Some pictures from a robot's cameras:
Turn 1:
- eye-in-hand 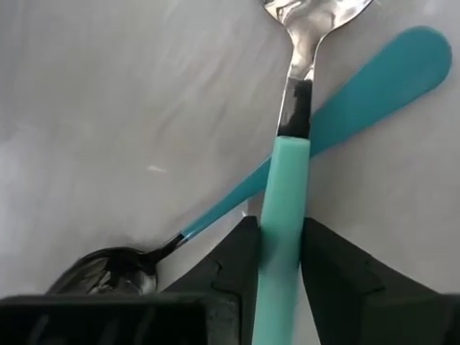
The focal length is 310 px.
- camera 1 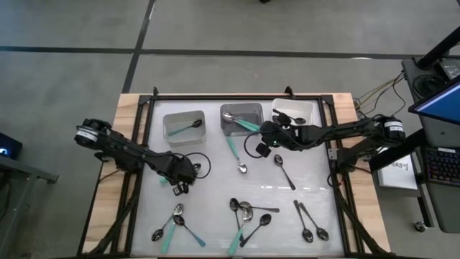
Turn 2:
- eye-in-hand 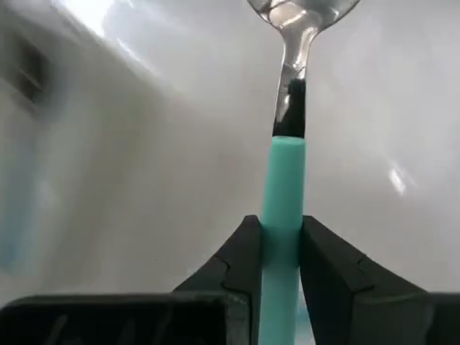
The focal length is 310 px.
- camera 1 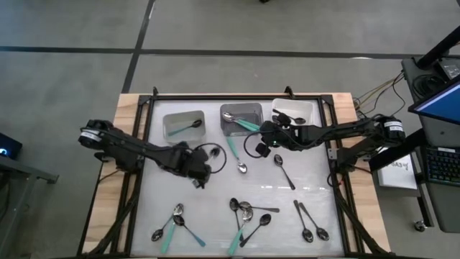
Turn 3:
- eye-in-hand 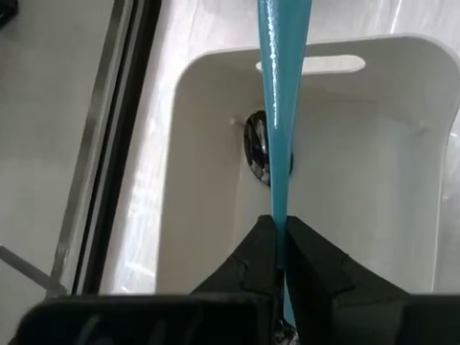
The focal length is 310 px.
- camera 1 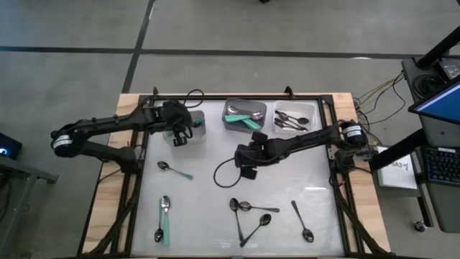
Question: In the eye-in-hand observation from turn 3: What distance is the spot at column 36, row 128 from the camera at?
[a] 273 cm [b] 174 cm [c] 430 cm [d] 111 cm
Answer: b

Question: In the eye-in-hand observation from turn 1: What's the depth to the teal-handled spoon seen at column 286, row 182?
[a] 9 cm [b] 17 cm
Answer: a

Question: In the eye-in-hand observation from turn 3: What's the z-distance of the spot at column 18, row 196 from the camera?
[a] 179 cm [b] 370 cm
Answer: a

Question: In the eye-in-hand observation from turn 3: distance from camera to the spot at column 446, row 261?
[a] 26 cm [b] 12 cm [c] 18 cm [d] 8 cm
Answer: c

